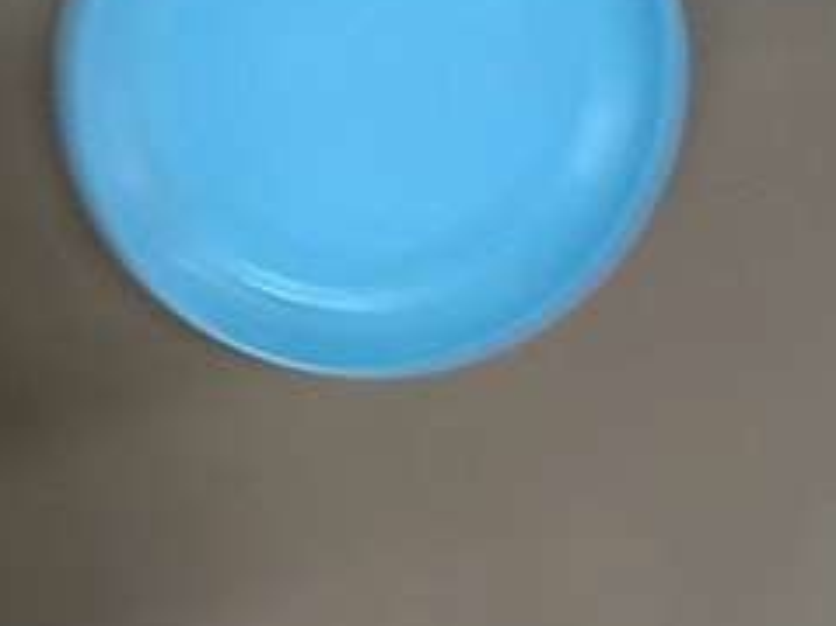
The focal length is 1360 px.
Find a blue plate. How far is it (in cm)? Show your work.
Location: (372, 68)
Opposite edges: (57, 71), (687, 71)
Span in pixels = 687 - 57 = 630 px
Physical span ≈ 20.5 cm
Distance from the camera = focal length * physical span / span in pixels = 1360 * 20.5 / 630 = 44.3 cm
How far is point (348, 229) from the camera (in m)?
0.47
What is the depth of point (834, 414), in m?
0.54
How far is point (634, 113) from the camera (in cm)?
45.7
